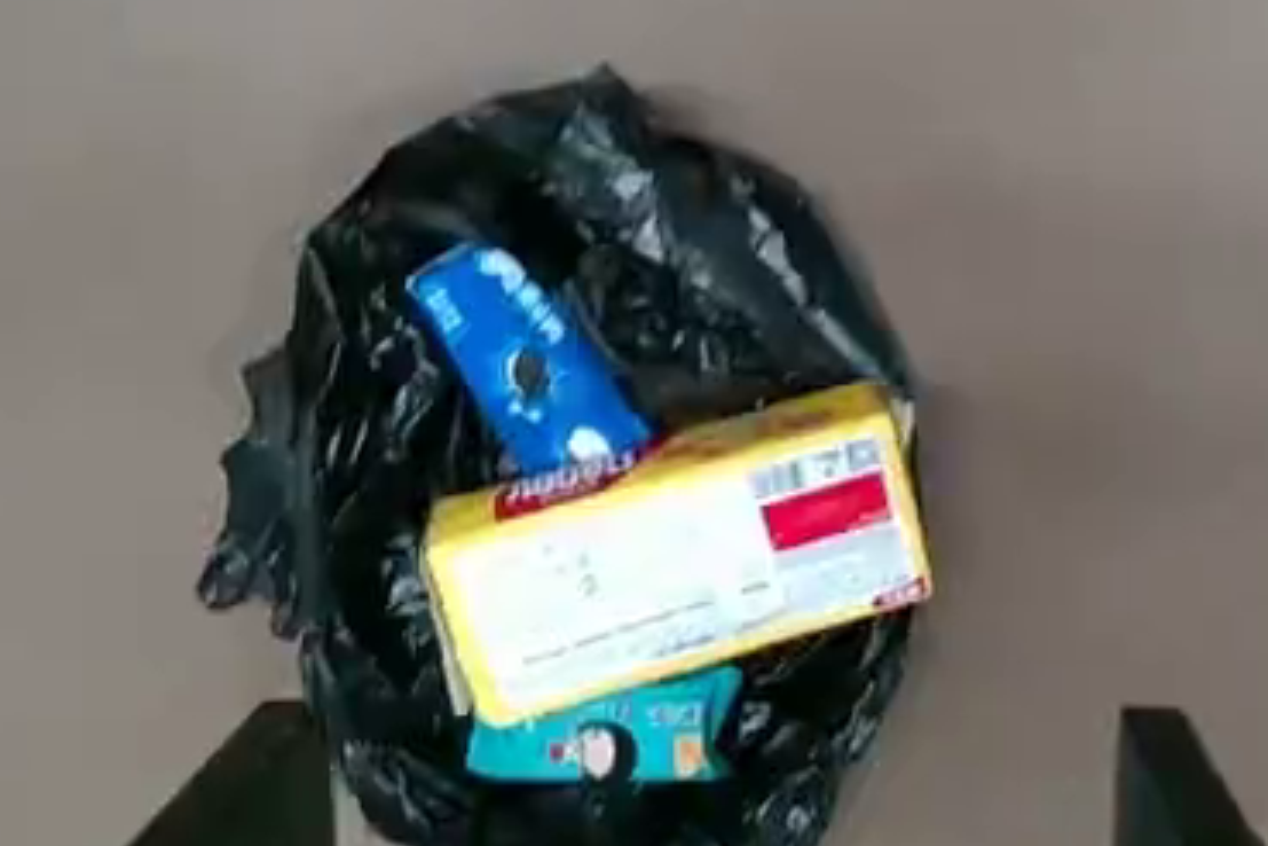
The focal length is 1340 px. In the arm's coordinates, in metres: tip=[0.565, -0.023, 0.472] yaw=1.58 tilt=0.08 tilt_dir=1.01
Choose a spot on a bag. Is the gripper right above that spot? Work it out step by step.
Bag: at (702, 266)
Where the gripper would land: (733, 252)
Gap right in the image ≈ -0.012 m
Gap up in the image ≈ -0.004 m
Image right, in the arm's axes = (cos(yaw), sin(yaw)) = (cos(1.58), sin(1.58)) = (-0.009, 1.000)
Image up, in the arm's axes = (-sin(yaw), cos(yaw)) = (-1.000, -0.009)
Move = gap right × image right + gap up × image up = -0.012 × (-0.009, 1.000) + (-0.004) × (-1.000, -0.009) = (0.004, -0.012) m
Target = tip + move = (0.565, -0.023) + (0.004, -0.012) = (0.569, -0.035) m
Distance to move = √(0.004² + (-0.012)²) = 0.013 m
Lined up (within 0.02 m)? 0.013 < 0.02, so yes
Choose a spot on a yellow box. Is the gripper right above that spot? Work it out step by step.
Yellow box: at (603, 576)
Where the gripper would land: (733, 252)
Gap right in the image ≈ -0.056 m
Gap up in the image ≈ -0.133 m
Image right, in the arm's axes = (cos(yaw), sin(yaw)) = (cos(1.58), sin(1.58)) = (-0.009, 1.000)
Image up, in the arm's axes = (-sin(yaw), cos(yaw)) = (-1.000, -0.009)
Move = gap right × image right + gap up × image up = -0.056 × (-0.009, 1.000) + (-0.133) × (-1.000, -0.009) = (0.134, -0.055) m
Target = tip + move = (0.565, -0.023) + (0.134, -0.055) = (0.699, -0.078) m
Distance to move = √(0.134² + (-0.055)²) = 0.145 m
Lined up (within 0.02 m)? 0.145 ≥ 0.02, so no
